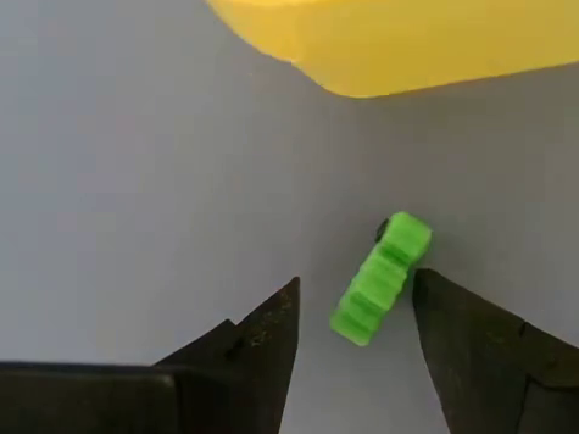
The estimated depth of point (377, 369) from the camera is 10.9 centimeters.
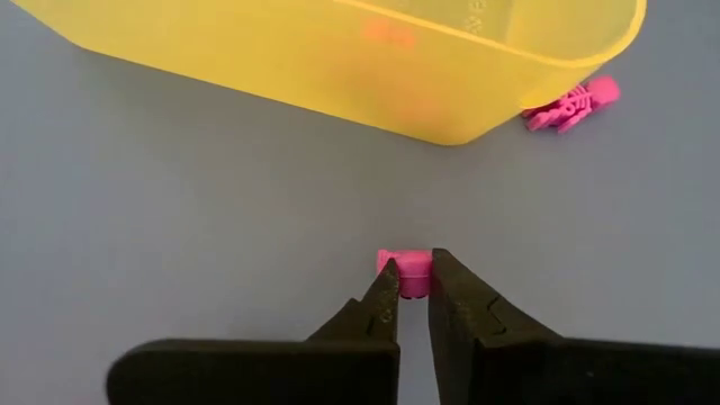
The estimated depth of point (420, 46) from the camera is 7.7 centimeters.
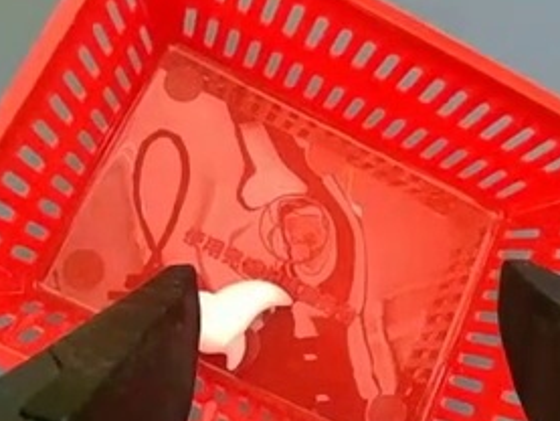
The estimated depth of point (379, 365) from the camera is 20.1 centimeters.
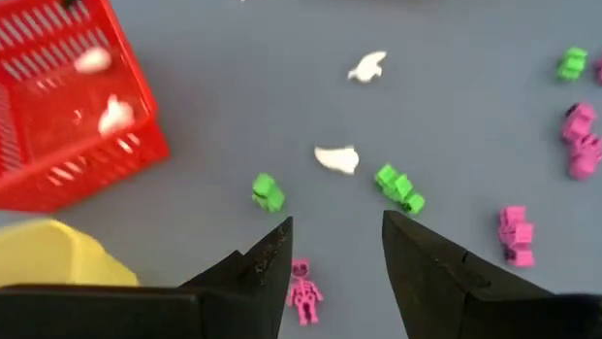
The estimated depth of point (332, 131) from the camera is 23.0 centimeters.
